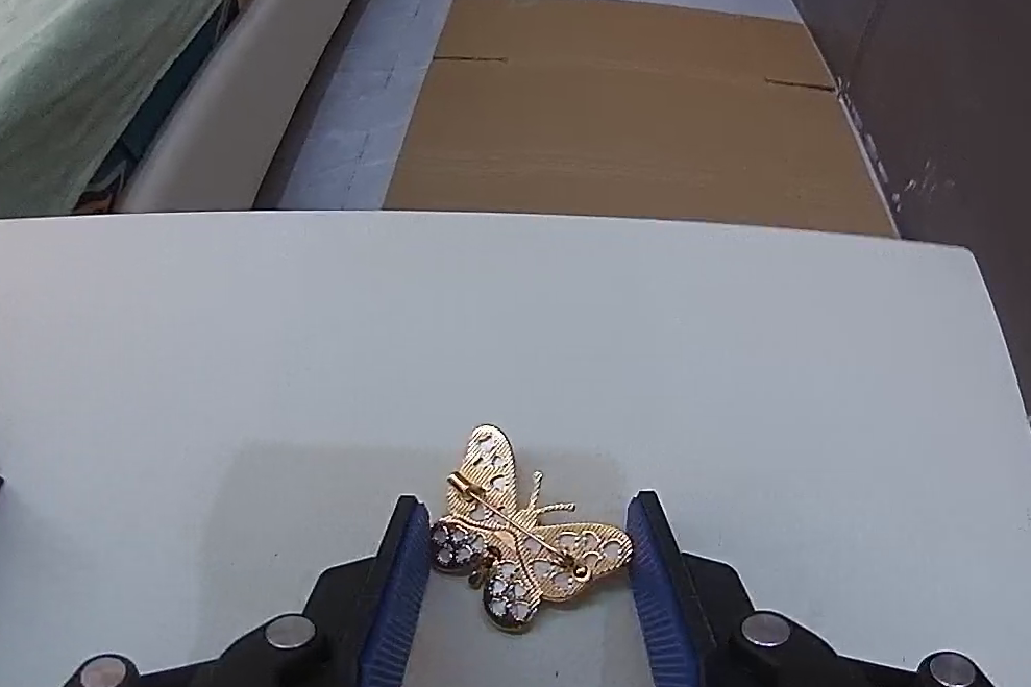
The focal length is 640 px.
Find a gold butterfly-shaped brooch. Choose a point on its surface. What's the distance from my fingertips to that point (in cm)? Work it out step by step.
Where the fingertips would meet: at (529, 528), depth ~ 12.9 cm
Gold butterfly-shaped brooch: at (490, 540), depth ~ 12.5 cm
Forward = object depth - fingertip depth = 12.5 - 12.9 = -0.4 cm
Right of the fingertips ~ -0.8 cm
Down from the fingertips ~ 0.1 cm
Distance = sqrt(forward**2 + right**2 + down**2) = sqrt((-0.4)**2 + (-0.8)**2 + 0.1**2) = 0.9 cm
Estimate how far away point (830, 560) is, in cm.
12.2
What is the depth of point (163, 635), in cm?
11.5
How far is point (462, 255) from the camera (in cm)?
16.7
